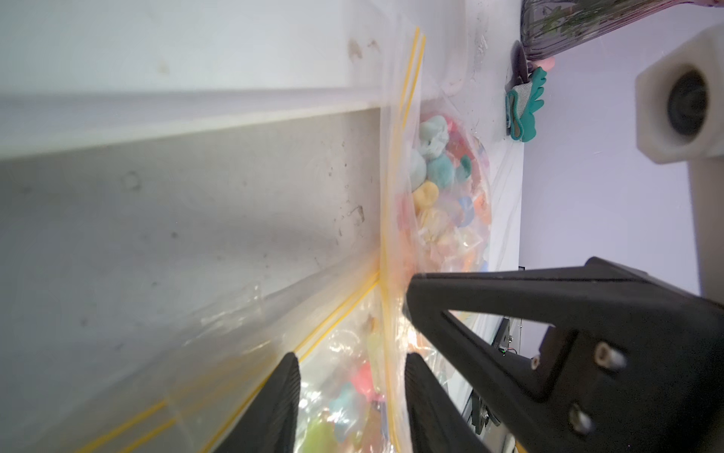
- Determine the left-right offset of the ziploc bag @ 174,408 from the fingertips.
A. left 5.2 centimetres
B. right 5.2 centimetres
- A
